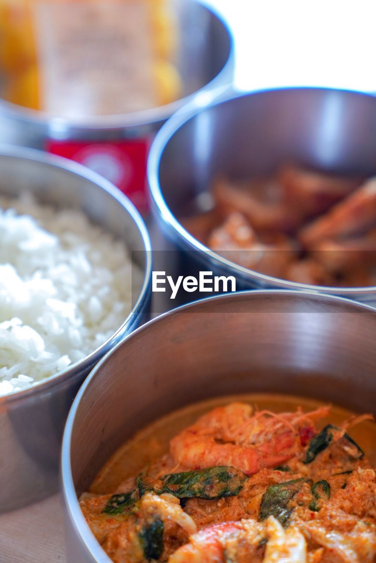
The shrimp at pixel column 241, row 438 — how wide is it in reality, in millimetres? about 26 mm
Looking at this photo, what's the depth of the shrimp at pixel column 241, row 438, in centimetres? about 35.7 cm
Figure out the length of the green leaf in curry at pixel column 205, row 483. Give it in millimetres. about 28 mm
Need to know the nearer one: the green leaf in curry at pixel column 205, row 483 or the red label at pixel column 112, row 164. the green leaf in curry
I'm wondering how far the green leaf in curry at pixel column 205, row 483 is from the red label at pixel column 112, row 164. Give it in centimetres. about 19.5 cm
